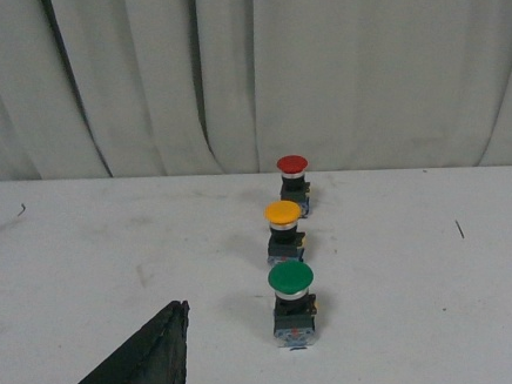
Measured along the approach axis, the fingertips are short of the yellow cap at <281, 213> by 33.8 centimetres.
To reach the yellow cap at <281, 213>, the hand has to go left.
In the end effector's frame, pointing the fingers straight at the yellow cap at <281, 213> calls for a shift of 5.0 centimetres to the left and 18.8 centimetres down.
